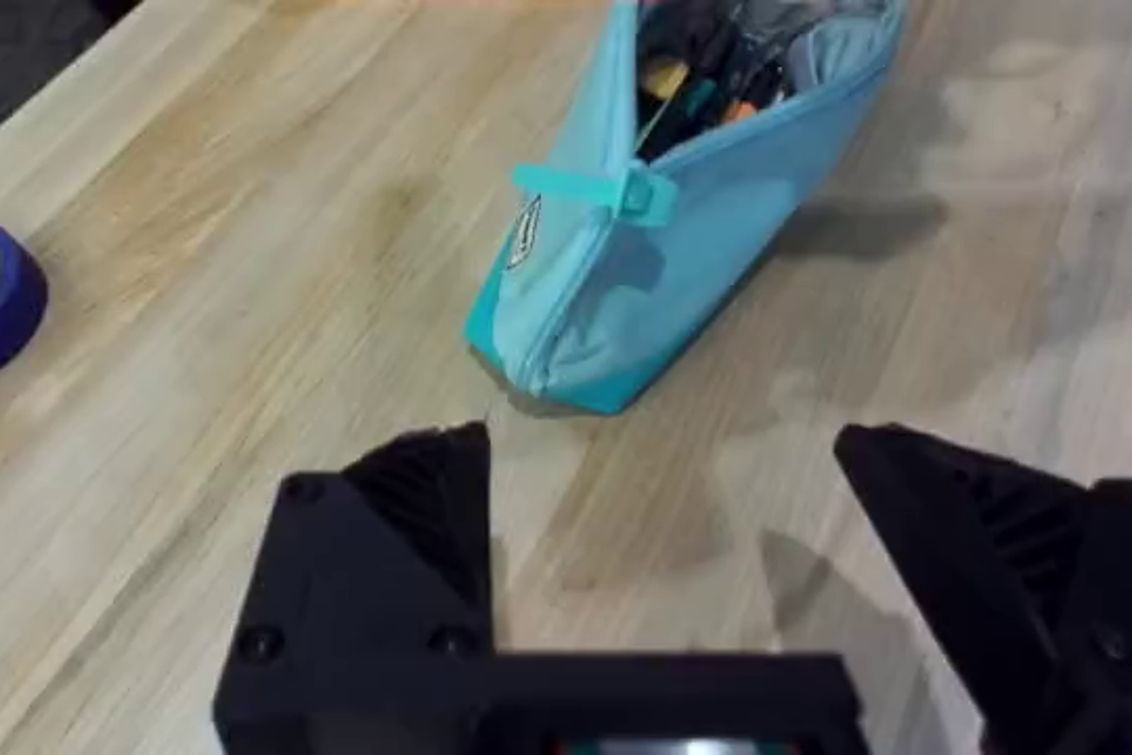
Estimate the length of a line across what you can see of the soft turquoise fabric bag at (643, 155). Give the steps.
Real span: about 9.8 cm
Endpoints: (569, 111), (775, 233)
Span in pixels = sqrt((775 - 569)^2 + (233 - 111)^2) = 239 px
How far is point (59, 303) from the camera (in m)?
0.383
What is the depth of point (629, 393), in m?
0.314
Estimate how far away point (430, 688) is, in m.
0.107
